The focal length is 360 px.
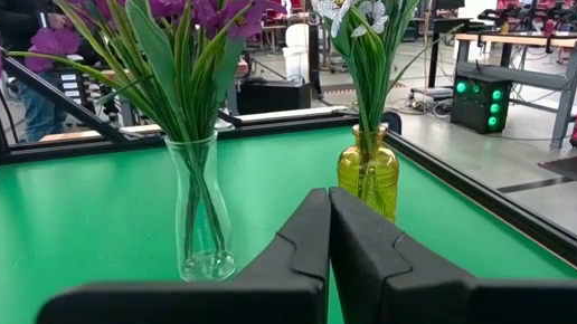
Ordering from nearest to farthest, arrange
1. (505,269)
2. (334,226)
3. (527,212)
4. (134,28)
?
(334,226)
(134,28)
(505,269)
(527,212)

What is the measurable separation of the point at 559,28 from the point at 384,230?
4380mm

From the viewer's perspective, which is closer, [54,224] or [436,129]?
[54,224]

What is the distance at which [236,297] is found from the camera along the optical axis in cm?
3.5

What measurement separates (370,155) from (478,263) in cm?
14.9

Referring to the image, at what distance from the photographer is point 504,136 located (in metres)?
3.572

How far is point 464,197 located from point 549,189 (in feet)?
8.497

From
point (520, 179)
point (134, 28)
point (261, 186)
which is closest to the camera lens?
point (134, 28)

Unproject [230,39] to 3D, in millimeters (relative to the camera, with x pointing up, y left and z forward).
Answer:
(72, 34, 210)

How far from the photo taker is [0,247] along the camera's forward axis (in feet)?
1.437

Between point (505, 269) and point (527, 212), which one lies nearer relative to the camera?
point (505, 269)

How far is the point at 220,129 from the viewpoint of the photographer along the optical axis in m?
0.805

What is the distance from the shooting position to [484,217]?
449 millimetres

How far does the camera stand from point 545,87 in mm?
3424

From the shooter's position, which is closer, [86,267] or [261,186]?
[86,267]

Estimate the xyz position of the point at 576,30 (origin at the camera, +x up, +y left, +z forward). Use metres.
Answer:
(1.211, -2.655, 3.263)

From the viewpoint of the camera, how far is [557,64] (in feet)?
12.267

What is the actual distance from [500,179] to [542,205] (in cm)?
38.1

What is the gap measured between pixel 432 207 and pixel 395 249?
43.8 cm

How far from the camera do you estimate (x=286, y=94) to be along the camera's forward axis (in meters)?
2.848

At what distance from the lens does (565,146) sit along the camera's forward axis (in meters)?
3.261

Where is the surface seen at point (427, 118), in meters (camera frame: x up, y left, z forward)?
(0.508, -1.627, 4.219)

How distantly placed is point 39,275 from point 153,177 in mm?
255
